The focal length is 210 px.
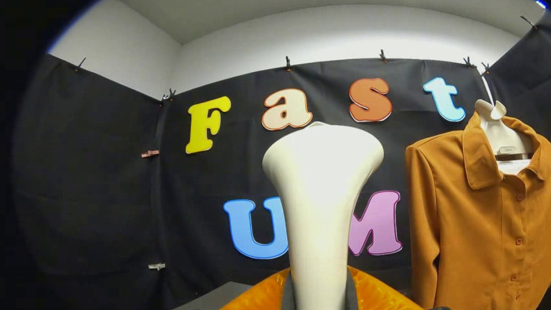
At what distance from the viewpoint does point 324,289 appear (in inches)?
3.58

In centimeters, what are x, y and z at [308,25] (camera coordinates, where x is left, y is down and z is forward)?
(-16.3, -105.4, 121.6)

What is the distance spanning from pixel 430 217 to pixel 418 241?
0.049 metres

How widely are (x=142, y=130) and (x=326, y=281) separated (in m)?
1.357

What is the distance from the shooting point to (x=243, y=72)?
1.181 meters

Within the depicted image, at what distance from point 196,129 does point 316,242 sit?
1105 millimetres

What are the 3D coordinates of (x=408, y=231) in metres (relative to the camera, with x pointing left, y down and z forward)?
(-0.512, 0.340, 0.656)

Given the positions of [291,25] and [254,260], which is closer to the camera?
[254,260]

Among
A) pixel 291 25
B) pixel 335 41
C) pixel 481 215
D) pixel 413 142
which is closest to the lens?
pixel 481 215

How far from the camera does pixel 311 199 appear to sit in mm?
114

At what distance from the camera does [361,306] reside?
69 millimetres

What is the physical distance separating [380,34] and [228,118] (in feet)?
3.651

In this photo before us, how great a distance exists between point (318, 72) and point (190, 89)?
0.775m

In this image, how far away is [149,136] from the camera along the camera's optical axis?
114.6 centimetres

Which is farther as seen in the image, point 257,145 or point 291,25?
point 291,25

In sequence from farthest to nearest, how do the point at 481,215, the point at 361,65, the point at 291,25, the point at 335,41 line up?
the point at 291,25 → the point at 335,41 → the point at 361,65 → the point at 481,215

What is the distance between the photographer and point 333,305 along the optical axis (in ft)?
0.280

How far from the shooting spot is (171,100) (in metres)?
1.235

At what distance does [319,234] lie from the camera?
106 mm

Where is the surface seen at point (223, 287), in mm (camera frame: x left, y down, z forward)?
(190, 452, 523)

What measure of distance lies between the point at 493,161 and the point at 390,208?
569 millimetres

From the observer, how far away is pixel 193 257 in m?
0.947

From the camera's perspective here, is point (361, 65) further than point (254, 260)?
Yes
